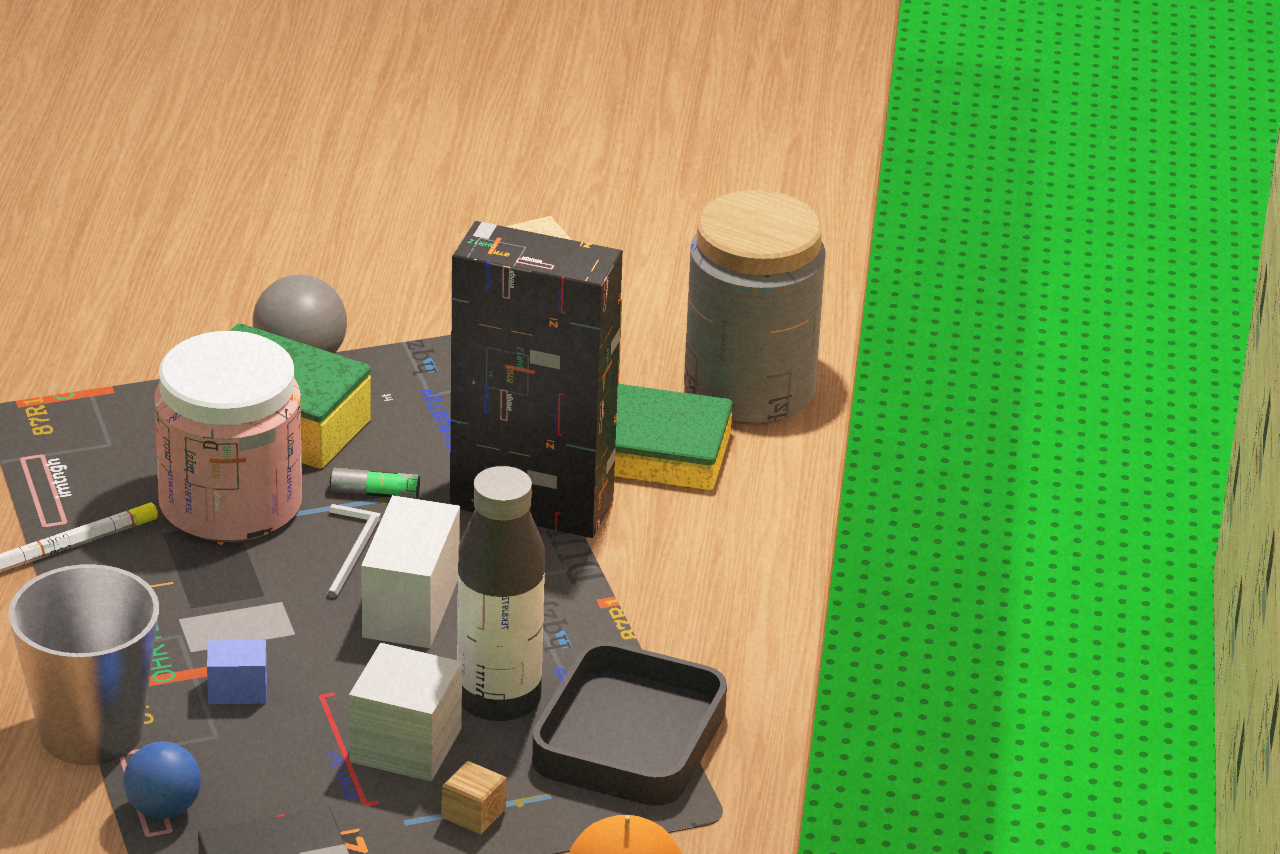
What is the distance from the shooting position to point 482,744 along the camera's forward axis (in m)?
2.146

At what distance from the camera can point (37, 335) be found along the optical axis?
2446 mm

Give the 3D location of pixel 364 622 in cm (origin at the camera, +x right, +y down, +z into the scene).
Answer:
(-15.1, 10.7, 221.0)

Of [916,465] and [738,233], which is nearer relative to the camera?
[738,233]

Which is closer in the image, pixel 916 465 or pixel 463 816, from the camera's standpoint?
pixel 463 816

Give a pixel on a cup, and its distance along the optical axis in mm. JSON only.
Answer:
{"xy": [86, 658], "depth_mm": 2065}

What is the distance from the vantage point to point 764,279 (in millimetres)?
2332

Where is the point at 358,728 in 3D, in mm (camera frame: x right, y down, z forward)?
(-148, 158, 2115)

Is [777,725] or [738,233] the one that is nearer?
[777,725]

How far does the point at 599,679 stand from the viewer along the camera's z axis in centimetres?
218.9

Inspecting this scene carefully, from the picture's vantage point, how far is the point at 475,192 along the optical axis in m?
2.595

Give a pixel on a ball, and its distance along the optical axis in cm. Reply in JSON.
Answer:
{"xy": [162, 780], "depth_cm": 206.3}

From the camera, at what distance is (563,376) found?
223.8 cm

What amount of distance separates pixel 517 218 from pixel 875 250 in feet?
4.139

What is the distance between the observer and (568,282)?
7.222 feet

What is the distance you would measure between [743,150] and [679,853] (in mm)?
744

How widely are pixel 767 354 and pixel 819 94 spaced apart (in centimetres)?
39.8

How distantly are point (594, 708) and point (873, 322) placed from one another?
1.567m

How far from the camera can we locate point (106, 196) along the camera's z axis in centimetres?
257.6
